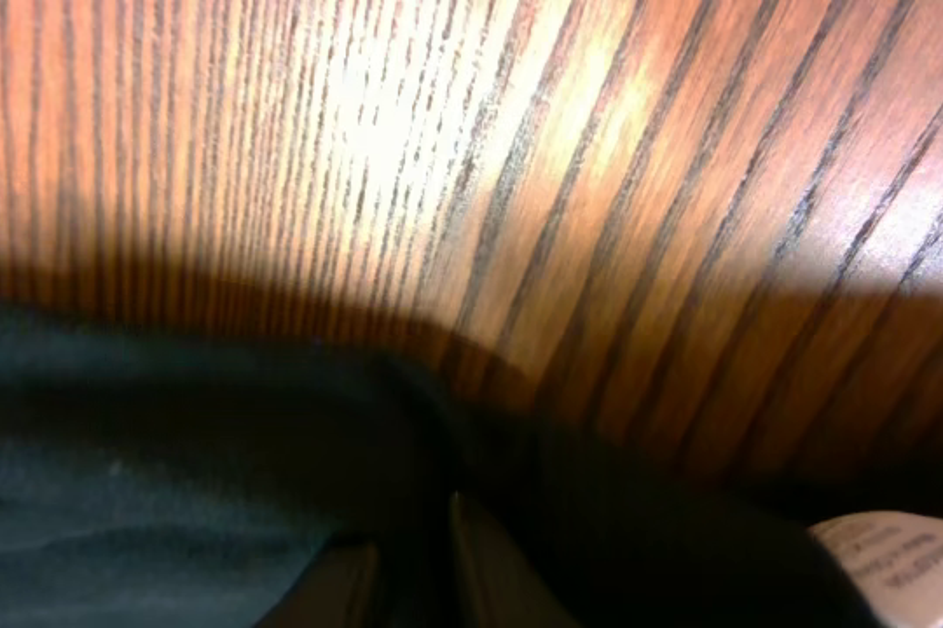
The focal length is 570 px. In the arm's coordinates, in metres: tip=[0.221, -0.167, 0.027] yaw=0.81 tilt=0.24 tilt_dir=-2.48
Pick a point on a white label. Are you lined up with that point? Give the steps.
White label: pixel (898, 559)
Where the gripper would land: (433, 471)
Offset right in the image ≈ 0.074 m
Offset up in the image ≈ 0.001 m
Image right, in the arm's axes = (cos(yaw), sin(yaw)) = (cos(0.81), sin(0.81)) = (0.689, 0.724)
Image up, in the arm's axes = (-sin(yaw), cos(yaw)) = (-0.724, 0.689)
Move = offset right · image right + offset up · image up = 0.074 · (0.689, 0.724) + 0.001 · (-0.724, 0.689) = (0.050, 0.054) m
Goal = tip + move = (0.221, -0.167) + (0.050, 0.054) = (0.271, -0.113) m
Distance to move = √(0.050² + 0.054²) = 0.074 m
Lined up (within 0.02 m)? 0.074 ≥ 0.02, so no
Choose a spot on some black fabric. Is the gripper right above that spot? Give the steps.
Black fabric: pixel (128, 471)
Where the gripper would land: (433, 471)
Offset right in the image ≈ -0.062 m
Offset up in the image ≈ -0.007 m
Image right, in the arm's axes = (cos(yaw), sin(yaw)) = (cos(0.81), sin(0.81)) = (0.689, 0.724)
Image up, in the arm's axes = (-sin(yaw), cos(yaw)) = (-0.724, 0.689)
Move = offset right · image right + offset up · image up = -0.062 · (0.689, 0.724) + (-0.007) · (-0.724, 0.689) = (-0.038, -0.050) m
Goal = tip + move = (0.221, -0.167) + (-0.038, -0.050) = (0.183, -0.217) m
Distance to move = √((-0.038)² + (-0.050)²) = 0.063 m
Lined up (within 0.02 m)? 0.063 ≥ 0.02, so no
